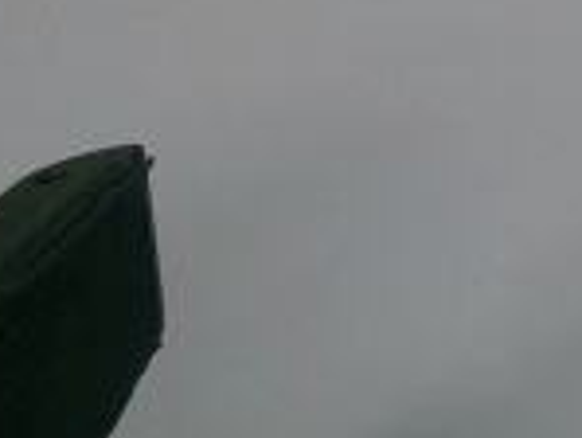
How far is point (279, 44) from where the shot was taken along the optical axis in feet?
0.71

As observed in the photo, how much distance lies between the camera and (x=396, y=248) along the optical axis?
0.17 metres

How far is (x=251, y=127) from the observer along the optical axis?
7.80 inches

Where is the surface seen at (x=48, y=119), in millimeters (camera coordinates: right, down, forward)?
(-53, -23, 204)

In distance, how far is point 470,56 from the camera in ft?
0.68

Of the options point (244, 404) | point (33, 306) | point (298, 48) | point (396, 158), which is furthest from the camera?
point (298, 48)

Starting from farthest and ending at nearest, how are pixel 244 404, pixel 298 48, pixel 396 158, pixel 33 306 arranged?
1. pixel 298 48
2. pixel 396 158
3. pixel 244 404
4. pixel 33 306

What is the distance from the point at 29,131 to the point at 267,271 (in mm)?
68

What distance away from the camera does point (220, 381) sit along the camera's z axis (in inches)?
6.27

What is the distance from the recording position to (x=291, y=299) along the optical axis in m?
0.17

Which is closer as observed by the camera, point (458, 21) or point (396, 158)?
point (396, 158)

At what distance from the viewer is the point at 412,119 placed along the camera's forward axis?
0.20m

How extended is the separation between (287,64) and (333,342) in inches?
3.09

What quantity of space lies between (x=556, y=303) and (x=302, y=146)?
6.7 cm

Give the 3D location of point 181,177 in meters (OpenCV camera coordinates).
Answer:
(-0.023, -0.009, 0.190)

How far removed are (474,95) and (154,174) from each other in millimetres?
75

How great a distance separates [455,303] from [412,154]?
0.04 metres

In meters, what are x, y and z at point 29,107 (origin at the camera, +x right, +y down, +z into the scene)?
(-0.058, -0.026, 0.207)

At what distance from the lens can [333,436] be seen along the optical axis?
15.0cm

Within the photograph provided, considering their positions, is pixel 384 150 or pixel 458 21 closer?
pixel 384 150

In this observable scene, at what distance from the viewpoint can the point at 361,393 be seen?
0.508ft

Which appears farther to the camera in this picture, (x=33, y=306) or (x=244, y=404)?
(x=244, y=404)

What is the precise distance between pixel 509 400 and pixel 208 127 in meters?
0.09
